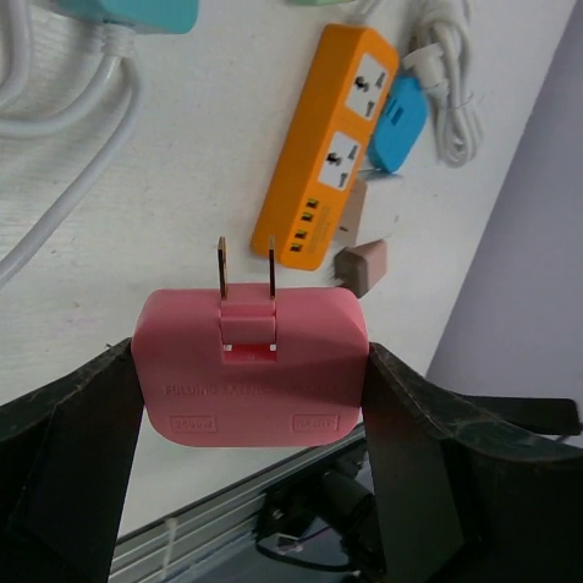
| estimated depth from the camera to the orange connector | 0.29 m |
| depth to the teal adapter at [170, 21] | 0.19 m |
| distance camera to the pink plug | 0.13 m |
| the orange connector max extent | 0.15 m |
